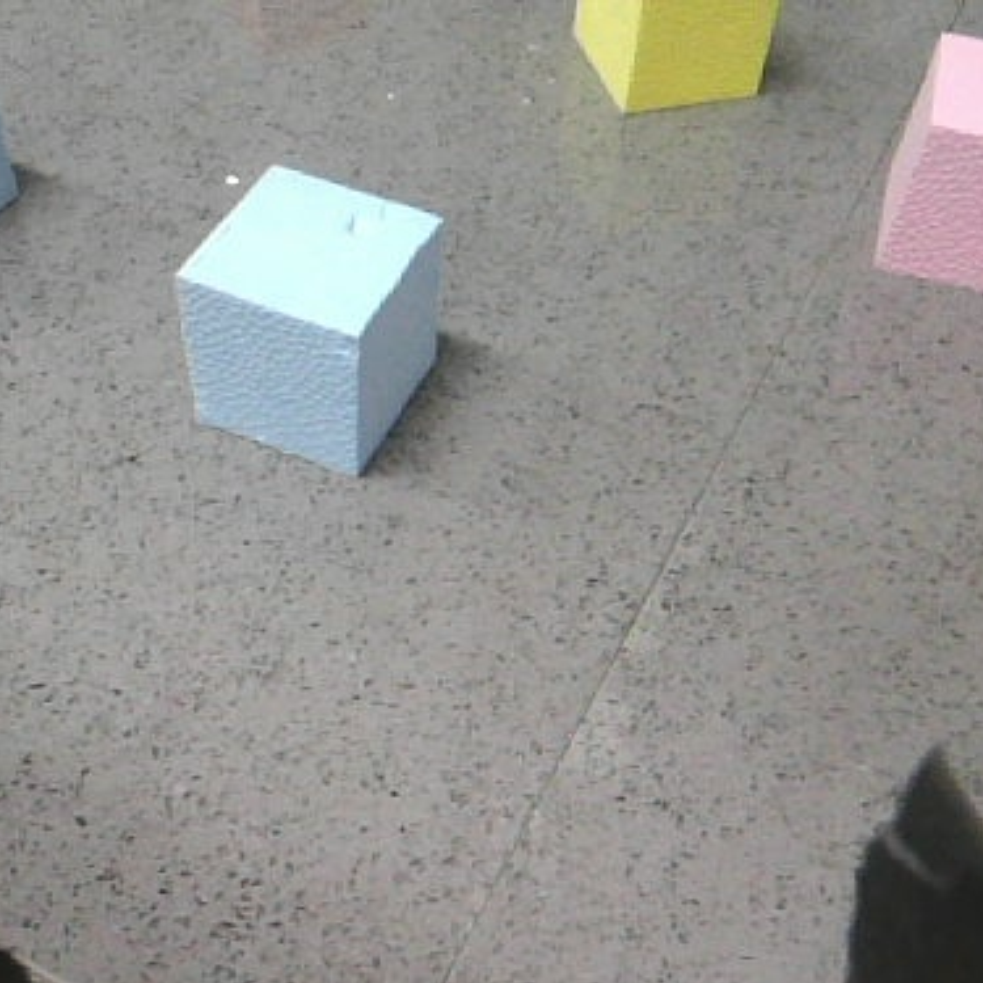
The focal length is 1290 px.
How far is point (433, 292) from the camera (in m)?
0.409
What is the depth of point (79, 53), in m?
0.551
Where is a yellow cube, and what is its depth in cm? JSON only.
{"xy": [661, 53], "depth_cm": 51.5}
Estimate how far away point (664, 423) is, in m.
0.426
